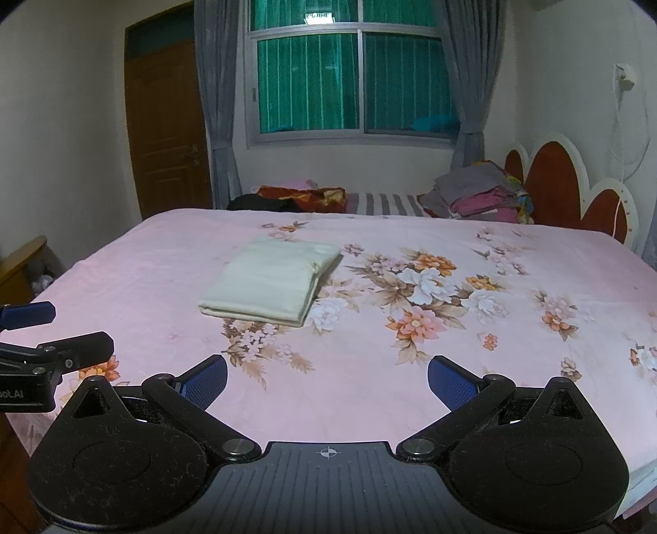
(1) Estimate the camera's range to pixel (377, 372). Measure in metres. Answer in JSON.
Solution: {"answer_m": 0.372}
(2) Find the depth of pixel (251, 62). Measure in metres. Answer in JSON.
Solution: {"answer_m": 1.804}
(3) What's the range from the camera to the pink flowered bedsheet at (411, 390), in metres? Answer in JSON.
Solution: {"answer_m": 0.342}
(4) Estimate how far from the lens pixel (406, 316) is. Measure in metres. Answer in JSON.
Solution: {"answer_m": 0.472}
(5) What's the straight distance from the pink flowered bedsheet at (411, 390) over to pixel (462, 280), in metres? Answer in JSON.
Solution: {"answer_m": 0.313}
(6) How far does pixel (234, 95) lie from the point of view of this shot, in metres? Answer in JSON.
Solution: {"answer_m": 1.882}
